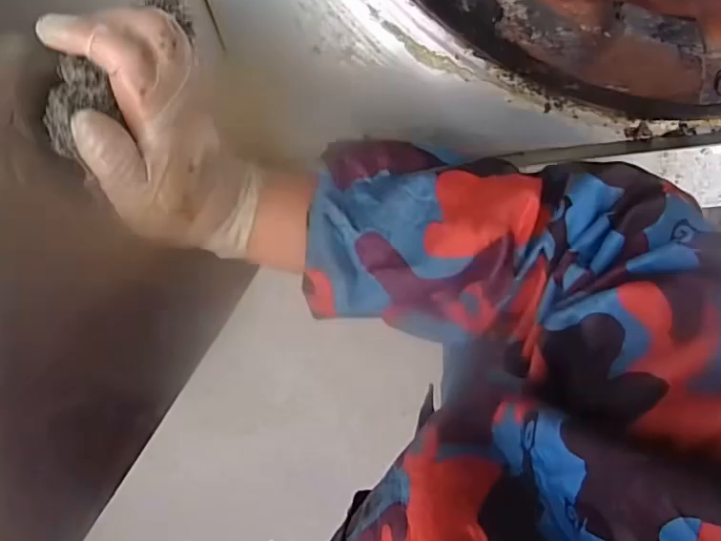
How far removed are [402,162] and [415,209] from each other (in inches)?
1.49

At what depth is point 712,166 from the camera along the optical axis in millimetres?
343

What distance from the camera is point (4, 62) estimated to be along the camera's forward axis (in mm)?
218

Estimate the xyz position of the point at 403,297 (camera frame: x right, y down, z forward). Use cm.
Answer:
(2.2, 1.4, 29.7)

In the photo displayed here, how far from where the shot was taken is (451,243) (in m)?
0.284

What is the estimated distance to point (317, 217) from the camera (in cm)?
29.0

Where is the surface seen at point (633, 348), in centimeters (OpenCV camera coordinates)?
(11.5, 3.2, 22.2)

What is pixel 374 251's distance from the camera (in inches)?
11.70

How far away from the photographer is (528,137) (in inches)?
15.83

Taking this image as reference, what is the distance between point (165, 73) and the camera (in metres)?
0.240

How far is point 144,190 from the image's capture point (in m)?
0.245

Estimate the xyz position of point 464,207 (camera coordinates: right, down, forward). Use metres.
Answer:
(0.053, -0.031, 0.291)

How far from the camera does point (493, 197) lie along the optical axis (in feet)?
0.949
